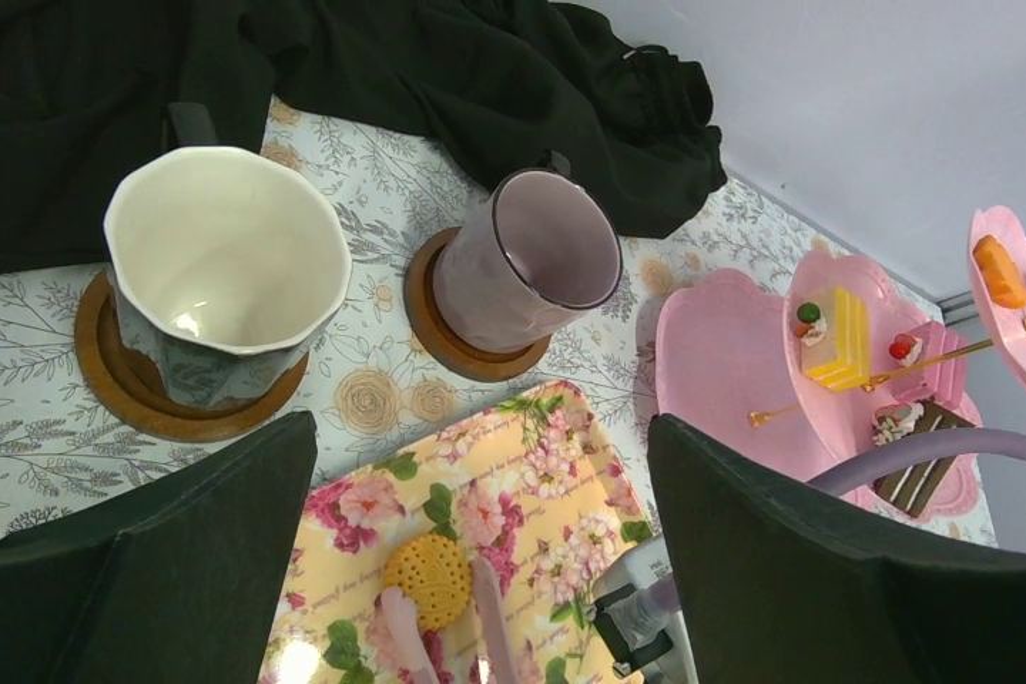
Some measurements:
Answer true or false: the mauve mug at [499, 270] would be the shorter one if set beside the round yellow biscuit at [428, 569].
false
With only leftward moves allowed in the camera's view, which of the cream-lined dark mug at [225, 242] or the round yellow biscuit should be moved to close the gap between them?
the round yellow biscuit
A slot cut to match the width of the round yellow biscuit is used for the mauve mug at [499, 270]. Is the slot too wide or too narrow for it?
too narrow
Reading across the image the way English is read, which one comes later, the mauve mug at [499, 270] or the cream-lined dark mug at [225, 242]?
the mauve mug
